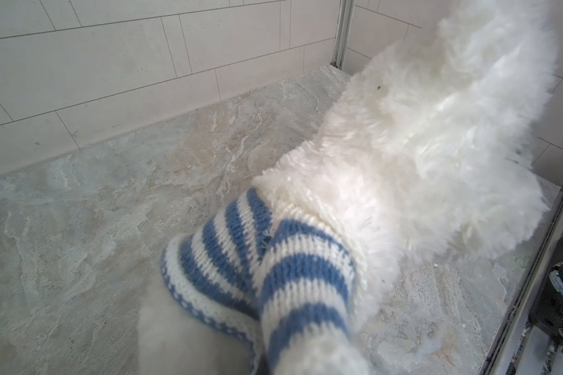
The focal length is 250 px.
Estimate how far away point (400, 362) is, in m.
0.314
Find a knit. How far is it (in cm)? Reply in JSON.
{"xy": [263, 280], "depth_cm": 7.8}
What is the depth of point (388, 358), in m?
0.315
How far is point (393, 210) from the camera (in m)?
0.102
